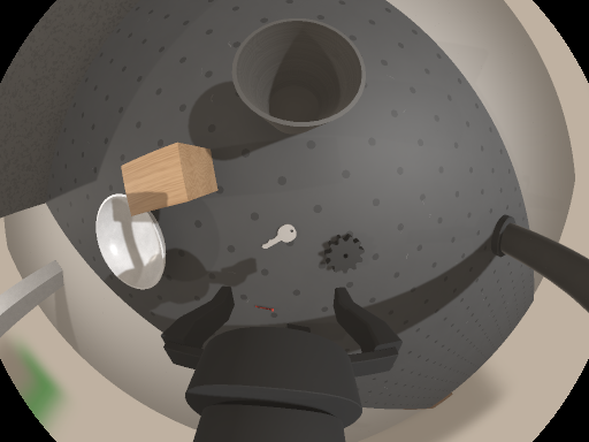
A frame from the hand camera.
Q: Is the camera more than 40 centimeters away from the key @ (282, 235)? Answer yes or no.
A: no
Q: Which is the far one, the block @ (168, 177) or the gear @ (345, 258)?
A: I'd go with the gear.
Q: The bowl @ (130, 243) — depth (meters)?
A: The depth is 0.240 meters.
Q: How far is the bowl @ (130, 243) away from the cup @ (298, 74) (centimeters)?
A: Estimated: 32.6 centimeters.
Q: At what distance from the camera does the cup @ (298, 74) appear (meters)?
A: Its depth is about 0.174 meters.
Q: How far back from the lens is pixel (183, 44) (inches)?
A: Depth: 6.8 inches.
